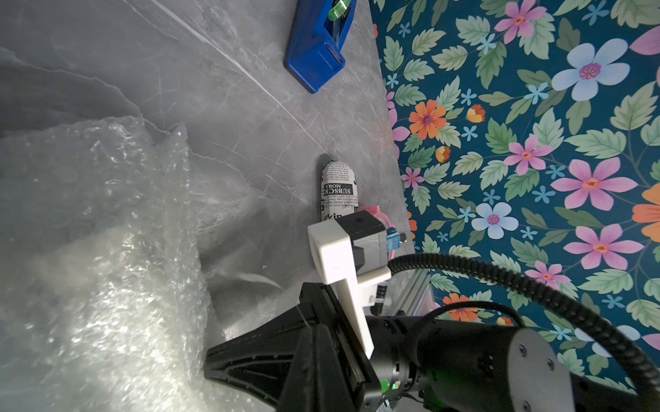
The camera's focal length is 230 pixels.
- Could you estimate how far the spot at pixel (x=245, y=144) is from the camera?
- 26 cm.
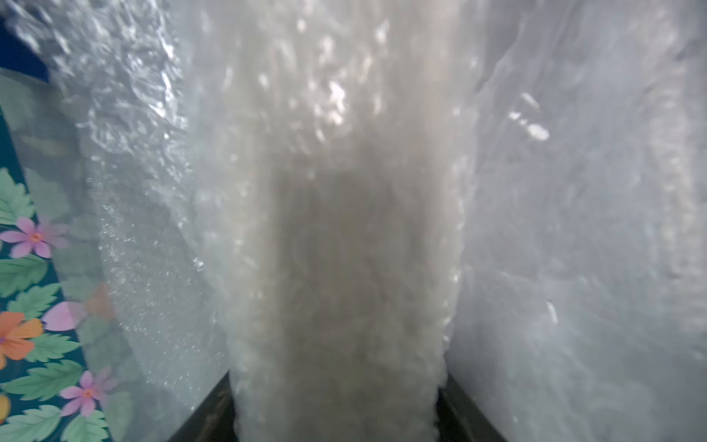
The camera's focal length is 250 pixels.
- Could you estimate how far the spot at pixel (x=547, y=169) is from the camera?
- 7 cm.
